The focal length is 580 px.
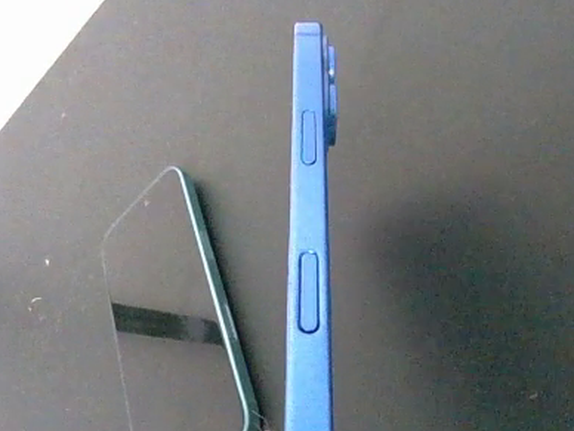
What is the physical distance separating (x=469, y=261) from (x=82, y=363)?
22.8 centimetres

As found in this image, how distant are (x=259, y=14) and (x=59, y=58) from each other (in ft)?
0.792

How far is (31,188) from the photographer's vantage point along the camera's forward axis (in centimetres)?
43.8

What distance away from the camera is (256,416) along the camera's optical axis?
21.7 centimetres

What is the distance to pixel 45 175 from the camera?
428 millimetres

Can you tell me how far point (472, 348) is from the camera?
17.1cm

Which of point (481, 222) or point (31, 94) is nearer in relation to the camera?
point (481, 222)

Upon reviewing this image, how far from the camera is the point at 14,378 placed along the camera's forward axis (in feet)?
1.200

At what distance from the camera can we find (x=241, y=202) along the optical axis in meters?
0.267

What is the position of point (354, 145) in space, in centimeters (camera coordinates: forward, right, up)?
(23.1, 2.7, 2.7)

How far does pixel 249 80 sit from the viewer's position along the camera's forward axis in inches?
11.57

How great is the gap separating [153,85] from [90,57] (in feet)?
0.351

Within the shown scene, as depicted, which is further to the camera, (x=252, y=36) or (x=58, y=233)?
(x=58, y=233)

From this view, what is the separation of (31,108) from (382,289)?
1.290ft

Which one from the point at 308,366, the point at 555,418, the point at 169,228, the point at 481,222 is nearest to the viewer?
the point at 308,366

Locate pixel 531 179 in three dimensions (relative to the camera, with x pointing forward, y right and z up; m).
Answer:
(0.176, 0.075, 0.011)

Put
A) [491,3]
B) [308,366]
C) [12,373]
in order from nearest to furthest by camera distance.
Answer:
1. [308,366]
2. [491,3]
3. [12,373]

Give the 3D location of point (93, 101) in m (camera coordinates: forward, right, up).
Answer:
(0.411, -0.132, 0.077)

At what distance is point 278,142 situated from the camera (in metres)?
0.263

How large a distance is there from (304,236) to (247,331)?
0.139 meters

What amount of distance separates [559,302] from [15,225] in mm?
396

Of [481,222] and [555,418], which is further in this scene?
[481,222]

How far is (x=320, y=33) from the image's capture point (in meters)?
0.152
